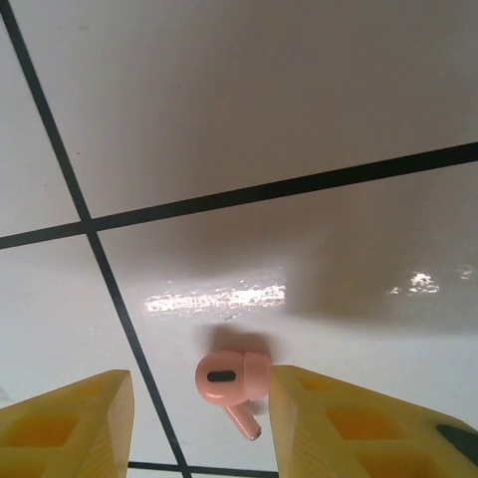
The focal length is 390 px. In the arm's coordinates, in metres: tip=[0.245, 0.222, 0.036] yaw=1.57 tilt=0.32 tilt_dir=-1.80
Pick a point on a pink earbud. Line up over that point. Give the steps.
Pink earbud: at (232, 378)
Where the gripper would land: (226, 327)
Offset right in the picture ≈ 0.005 m
Offset up in the picture ≈ -0.009 m
Picture right, in the arm's axes = (cos(yaw), sin(yaw)) = (cos(1.57), sin(1.57)) = (0.001, 1.000)
Picture up, in the arm's axes = (-sin(yaw), cos(yaw)) = (-1.000, 0.001)
Move = offset right · picture right + offset up · picture up = 0.005 · (0.001, 1.000) + (-0.009) · (-1.000, 0.001) = (0.009, 0.005) m
Goal = tip + move = (0.245, 0.222) + (0.009, 0.005) = (0.254, 0.227) m
Length of the move = √(0.009² + 0.005²) = 0.010 m
Lined up before moving (within 0.02 m)? 0.010 < 0.02, so yes
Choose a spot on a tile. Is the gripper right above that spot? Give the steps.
Tile: at (358, 281)
Where the gripper would land: (226, 327)
Offset right in the picture ≈ 0.034 m
Offset up in the picture ≈ 0.020 m
Picture right, in the arm's axes = (cos(yaw), sin(yaw)) = (cos(1.57), sin(1.57)) = (0.001, 1.000)
Picture up, in the arm's axes = (-sin(yaw), cos(yaw)) = (-1.000, 0.001)
Move = offset right · picture right + offset up · picture up = 0.034 · (0.001, 1.000) + 0.020 · (-1.000, 0.001) = (-0.020, 0.034) m
Goal = tip + move = (0.245, 0.222) + (-0.020, 0.034) = (0.225, 0.256) m
Length of the move = √((-0.020)² + 0.034²) = 0.039 m
Lined up (within 0.02 m)? 0.039 ≥ 0.02, so no
